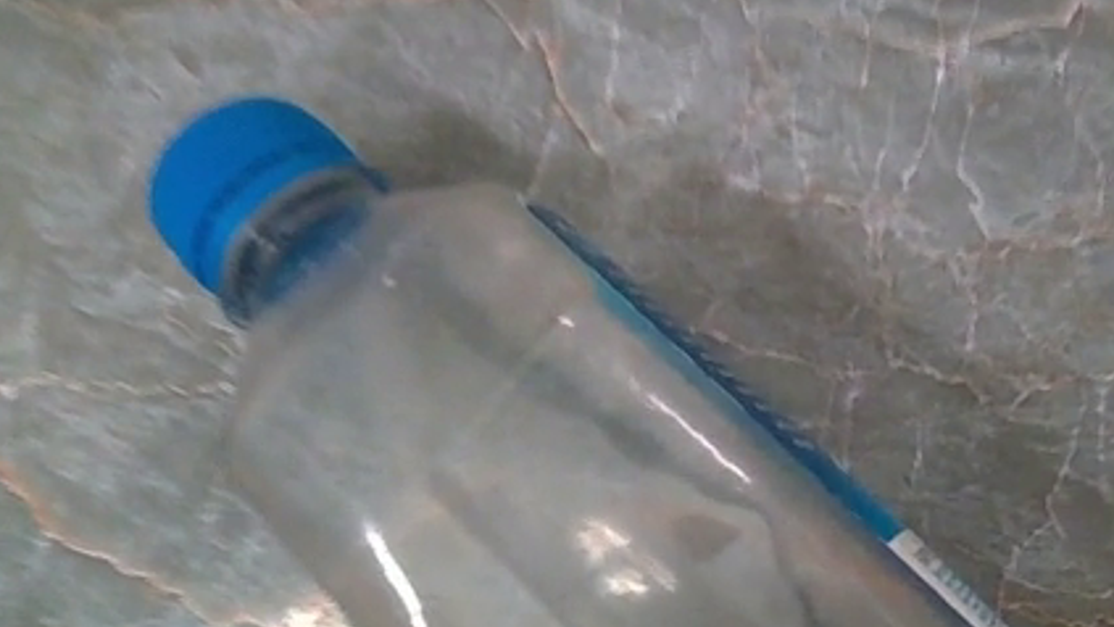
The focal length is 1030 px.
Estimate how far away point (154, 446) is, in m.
0.188
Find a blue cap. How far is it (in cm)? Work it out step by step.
Pixel: (246, 148)
Opposite edges: (165, 239), (309, 116)
Size in the image = √((309 - 165)² + (239 - 116)²) = 189 px
Physical size ≈ 2.8 cm
Distance from the camera = focal length × physical size / size in the image = 1030 × 2.8 / 189 = 15.3 cm
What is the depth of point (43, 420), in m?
0.195
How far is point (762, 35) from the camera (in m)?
0.176
